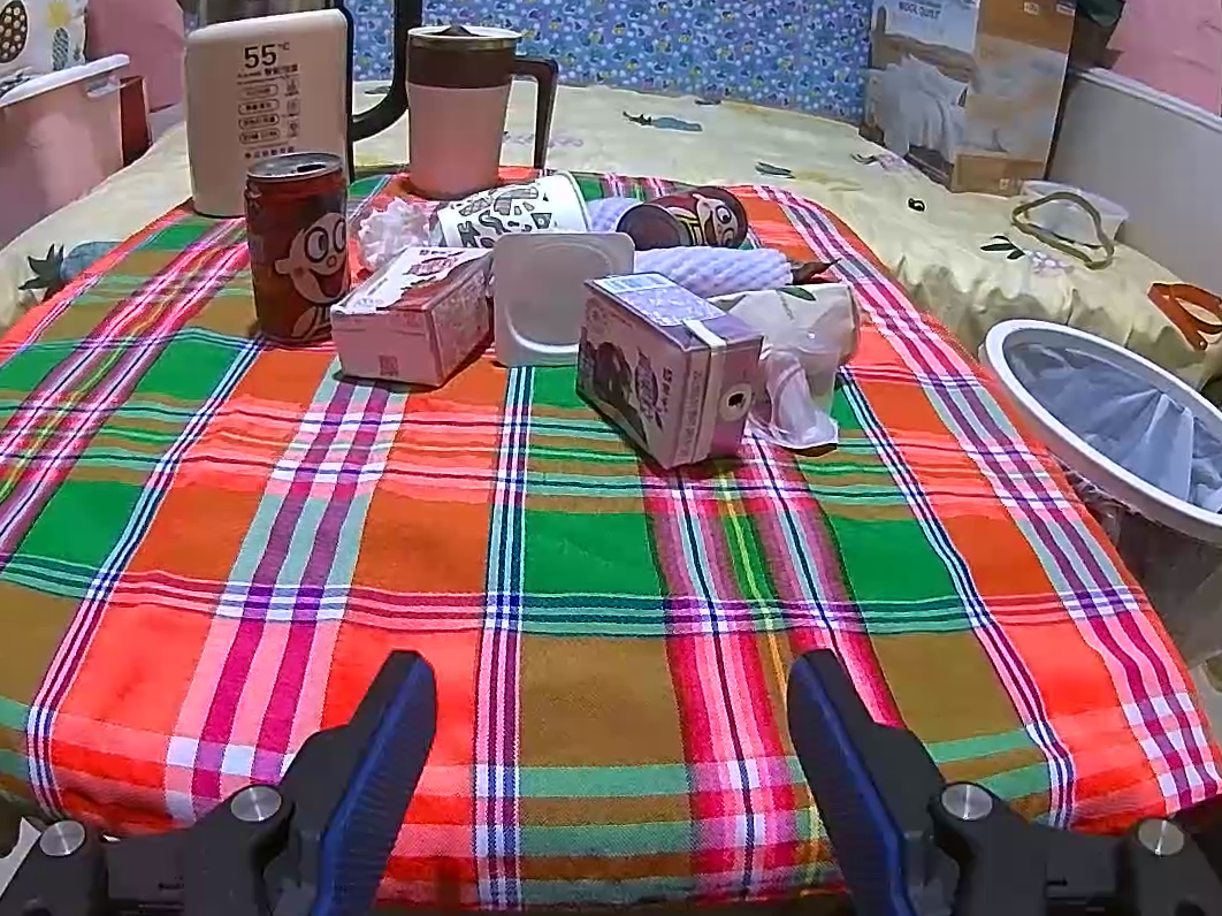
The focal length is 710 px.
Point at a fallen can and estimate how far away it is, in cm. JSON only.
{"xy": [685, 221], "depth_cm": 38.9}
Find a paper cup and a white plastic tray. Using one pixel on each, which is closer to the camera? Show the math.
Paper cup: at (512, 210), depth: about 36.7 cm
White plastic tray: at (558, 292), depth: about 31.4 cm
Compare the depths: 31.4 < 36.7
Closer: white plastic tray
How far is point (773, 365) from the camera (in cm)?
29.1
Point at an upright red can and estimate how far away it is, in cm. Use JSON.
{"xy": [296, 244], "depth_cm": 29.0}
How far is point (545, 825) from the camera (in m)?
0.155
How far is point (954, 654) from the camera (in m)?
0.207
